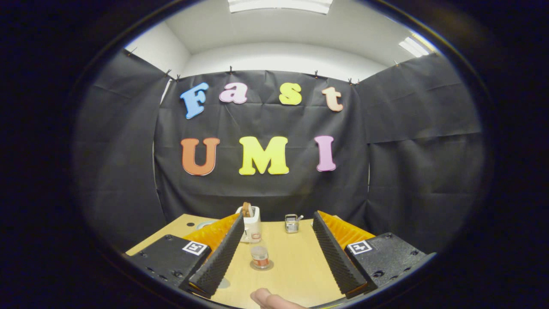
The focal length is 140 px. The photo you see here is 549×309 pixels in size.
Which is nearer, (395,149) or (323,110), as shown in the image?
(395,149)

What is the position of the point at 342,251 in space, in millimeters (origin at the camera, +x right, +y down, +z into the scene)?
(42, 69, 65)

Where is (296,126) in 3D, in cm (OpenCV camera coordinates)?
(13.4, -27.8, 101.1)

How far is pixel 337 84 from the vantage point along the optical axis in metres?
1.11

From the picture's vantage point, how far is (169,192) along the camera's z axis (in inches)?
32.53

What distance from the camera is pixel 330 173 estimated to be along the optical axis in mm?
1003

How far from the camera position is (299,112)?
1.03m

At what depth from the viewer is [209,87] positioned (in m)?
0.94

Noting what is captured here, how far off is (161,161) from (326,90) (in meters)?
1.56

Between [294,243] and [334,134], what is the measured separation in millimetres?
912

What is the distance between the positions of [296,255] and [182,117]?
1278mm

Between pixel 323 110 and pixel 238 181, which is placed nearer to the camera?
pixel 238 181

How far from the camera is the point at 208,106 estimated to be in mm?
929

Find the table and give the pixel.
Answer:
[296, 266]

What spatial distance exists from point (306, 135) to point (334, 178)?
0.44m

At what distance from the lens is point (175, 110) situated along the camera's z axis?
881 mm

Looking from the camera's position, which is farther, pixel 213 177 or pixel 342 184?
pixel 342 184

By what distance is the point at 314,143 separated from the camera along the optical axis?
3.294 feet
